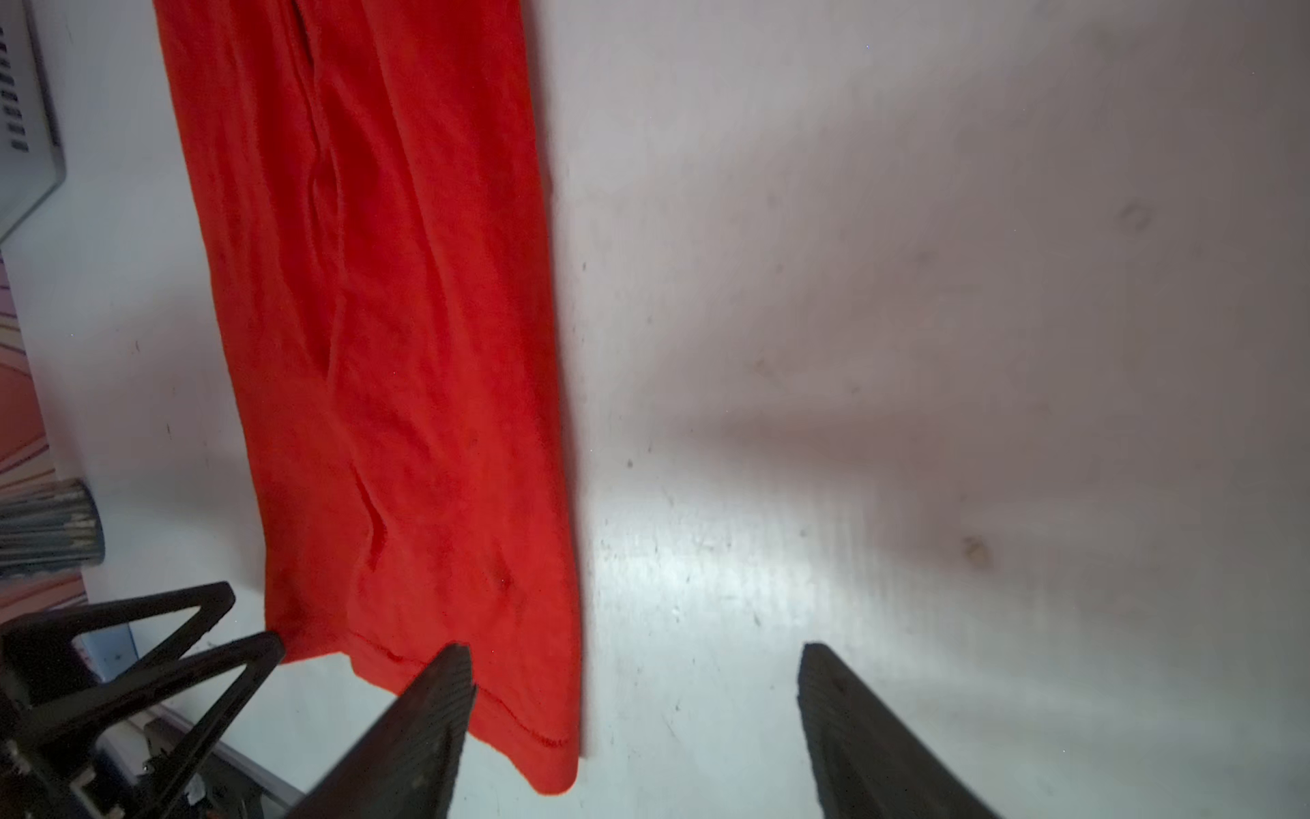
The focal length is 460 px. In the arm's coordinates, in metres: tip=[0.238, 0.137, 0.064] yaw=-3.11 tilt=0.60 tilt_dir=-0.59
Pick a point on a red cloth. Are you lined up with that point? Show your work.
Red cloth: at (357, 109)
Where the gripper would land if lowered straight down: (715, 558)
Error right in the image ≈ -0.143 m
Error up in the image ≈ 0.148 m
Image right, in the arm's axes = (cos(yaw), sin(yaw)) = (cos(-3.11), sin(-3.11)) = (-1.000, -0.032)
Image up, in the arm's axes = (-sin(yaw), cos(yaw)) = (0.032, -1.000)
Move = error right × image right + error up × image up = -0.143 × (-1.000, -0.032) + 0.148 × (0.032, -1.000) = (0.148, -0.143) m
New position = tip + move = (0.238, 0.137) + (0.148, -0.143) = (0.386, -0.006) m
Distance to move = √(0.148² + (-0.143)²) = 0.206 m
Lined up (within 0.02 m)? 0.206 ≥ 0.02, so no
